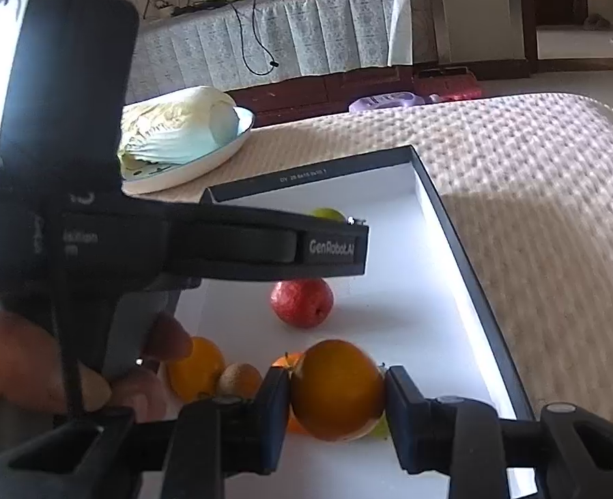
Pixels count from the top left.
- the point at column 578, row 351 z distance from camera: 238 millimeters.
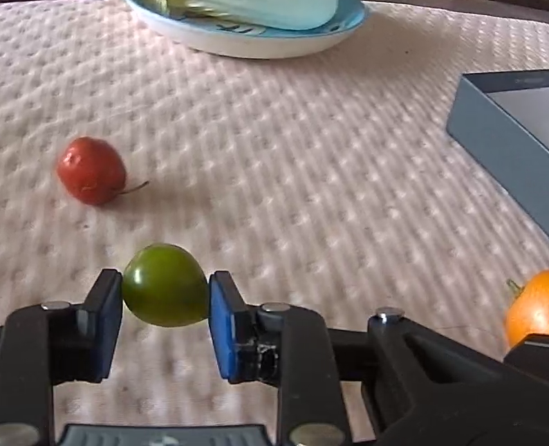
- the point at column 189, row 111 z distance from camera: 306 millimeters.
